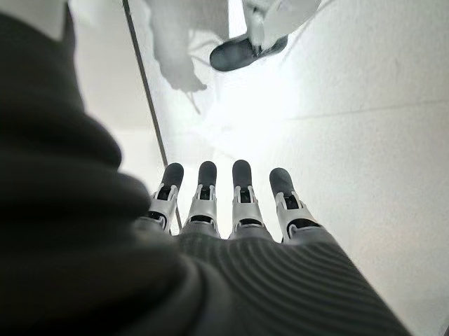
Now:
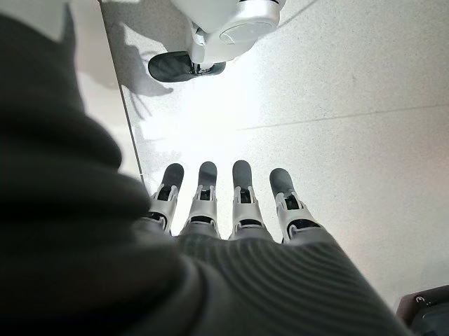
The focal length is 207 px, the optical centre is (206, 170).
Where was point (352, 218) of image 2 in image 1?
[395, 222]
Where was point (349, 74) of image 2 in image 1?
[392, 59]
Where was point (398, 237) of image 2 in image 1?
out of view
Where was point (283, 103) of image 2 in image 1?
[312, 94]
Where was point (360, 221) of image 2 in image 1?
[405, 226]
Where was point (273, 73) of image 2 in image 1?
[300, 62]
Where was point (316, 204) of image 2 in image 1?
[351, 204]
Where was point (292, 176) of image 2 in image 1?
[323, 173]
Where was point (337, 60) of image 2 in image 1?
[377, 44]
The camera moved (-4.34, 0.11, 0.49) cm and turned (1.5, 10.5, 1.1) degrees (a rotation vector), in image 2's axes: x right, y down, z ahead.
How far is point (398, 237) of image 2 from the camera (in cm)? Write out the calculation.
Same point in image 1: out of view, so can't triangulate
Depth by eye ~ 72.0 cm
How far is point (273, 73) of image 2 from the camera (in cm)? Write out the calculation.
Same point in image 1: (300, 62)
Lens distortion: small
Corrected for the turn = (300, 62) rotated by (-1.5, -10.5, -1.1) degrees = (255, 74)
Parallax in x = 255 - 273 = -18 px
Pixels from centre = 255 - 206 = 49 px
Depth = (focal length * move right - pixels from centre * move ahead) / parallax = (207 * (-4.34) - 49 * 0.49) / (-18) = (-898.38 - 24.01) / (-18) = -922.39 / (-18) = 51.2 cm
